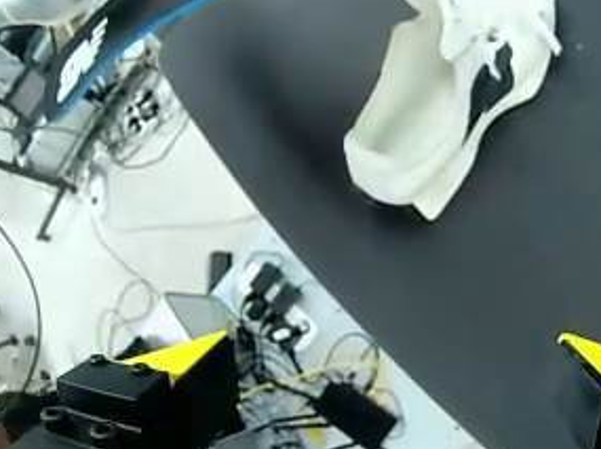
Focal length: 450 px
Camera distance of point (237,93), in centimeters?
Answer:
~55.0 cm
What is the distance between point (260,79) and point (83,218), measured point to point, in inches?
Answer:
~68.0 in
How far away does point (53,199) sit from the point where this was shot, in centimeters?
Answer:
~199.6 cm
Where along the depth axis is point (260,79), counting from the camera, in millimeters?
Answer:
~536 mm
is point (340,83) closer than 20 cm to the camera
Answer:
No
